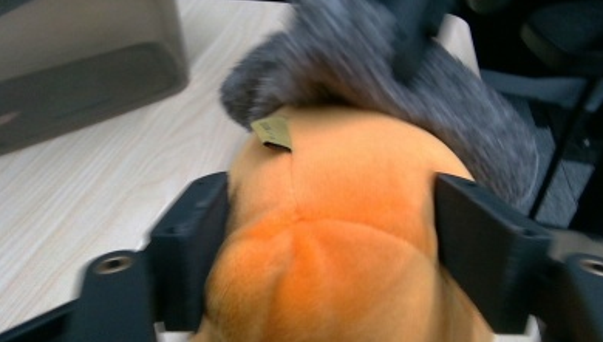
Range to the spot at (28, 283) (meters)? Just the number. -> 0.194
The spot at (177, 257) closer than the spot at (130, 143)? Yes or no? -> yes
What's the 3D distance the spot at (109, 218) to the spot at (28, 283) (meters)? Just the number. -> 0.054
what is distance of the spot at (367, 62) to the camera
(Unit: meters) Just the number. -> 0.105
